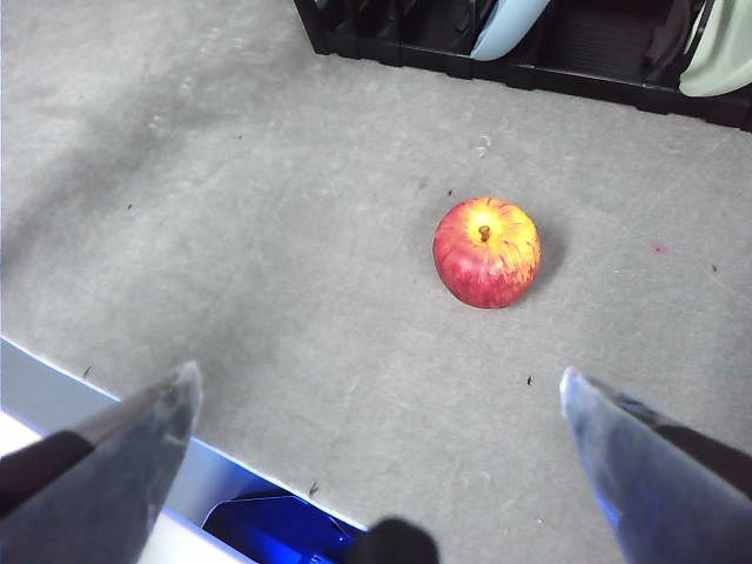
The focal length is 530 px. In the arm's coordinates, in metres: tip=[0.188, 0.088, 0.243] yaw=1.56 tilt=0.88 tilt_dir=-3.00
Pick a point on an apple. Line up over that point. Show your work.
Apple: at (487, 246)
Going straight down, the gripper lands at: (445, 494)
Gap right in the picture ≈ 0.037 m
Gap up in the picture ≈ 0.140 m
Picture right, in the arm's axes = (cos(yaw), sin(yaw)) = (cos(1.56), sin(1.56)) = (0.011, 1.000)
Picture up, in the arm's axes = (-sin(yaw), cos(yaw)) = (-1.000, 0.011)
Move = gap right × picture right + gap up × picture up = 0.037 × (0.011, 1.000) + 0.140 × (-1.000, 0.011) = (-0.140, 0.039) m
New position = tip + move = (0.188, 0.088) + (-0.140, 0.039) = (0.048, 0.127) m
Distance to move = √((-0.140)² + 0.039²) = 0.145 m
Lined up before moving (within 0.02 m)? 0.145 ≥ 0.02, so no
